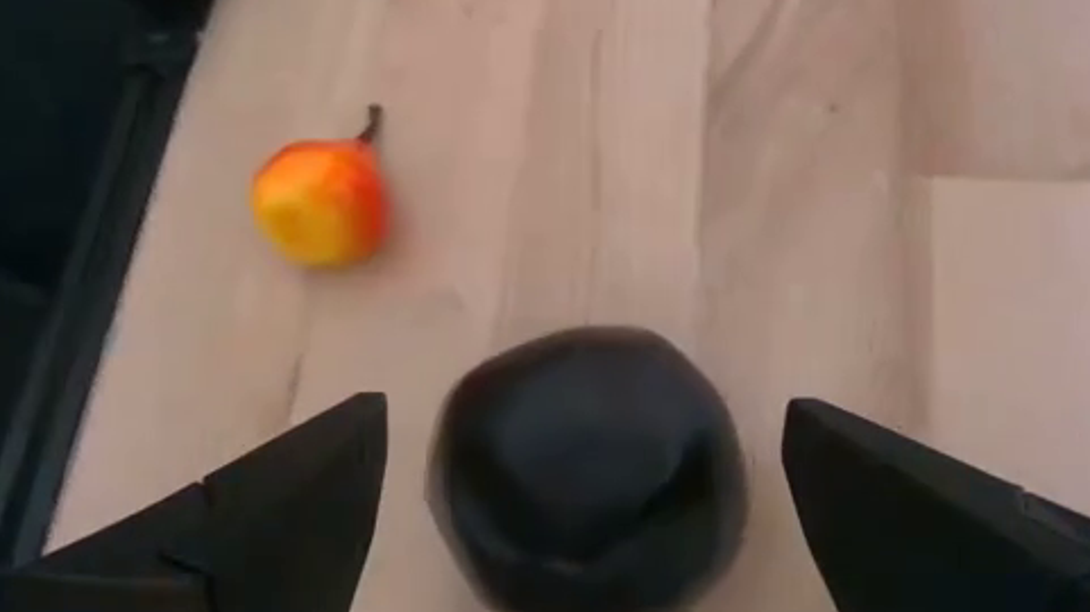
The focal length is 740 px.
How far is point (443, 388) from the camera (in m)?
0.172
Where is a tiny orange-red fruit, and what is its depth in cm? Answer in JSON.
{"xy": [320, 205], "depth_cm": 16.8}
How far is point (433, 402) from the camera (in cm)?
17.2
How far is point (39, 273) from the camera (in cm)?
20.2
